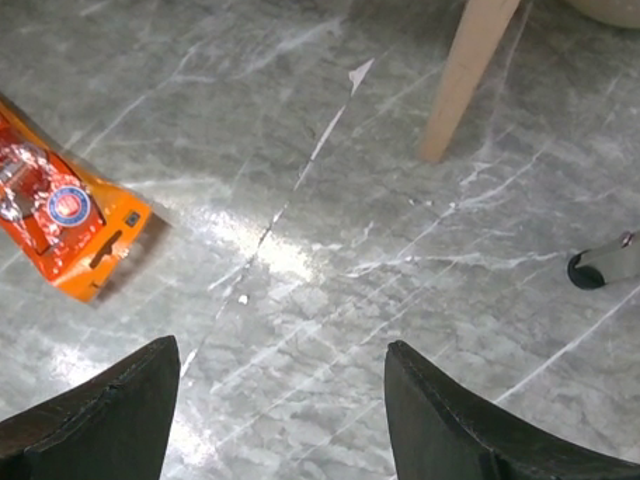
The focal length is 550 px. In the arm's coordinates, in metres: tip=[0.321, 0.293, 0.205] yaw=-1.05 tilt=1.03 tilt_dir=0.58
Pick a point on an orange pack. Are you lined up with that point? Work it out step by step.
Orange pack: at (76, 223)
Going straight down, the gripper lands at: (325, 360)
Gap right in the image ≈ -0.150 m
Gap up in the image ≈ 0.082 m
Image right, in the arm's axes = (cos(yaw), sin(yaw)) = (cos(-1.05), sin(-1.05)) = (0.498, -0.867)
Image up, in the arm's axes = (-sin(yaw), cos(yaw)) = (0.867, 0.498)
Move = gap right × image right + gap up × image up = -0.150 × (0.498, -0.867) + 0.082 × (0.867, 0.498) = (-0.004, 0.171) m
Target = tip + move = (0.321, 0.293) + (-0.004, 0.171) = (0.317, 0.464) m
Length of the move = √((-0.004)² + 0.171²) = 0.171 m
Lined up (within 0.02 m)? 0.171 ≥ 0.02, so no
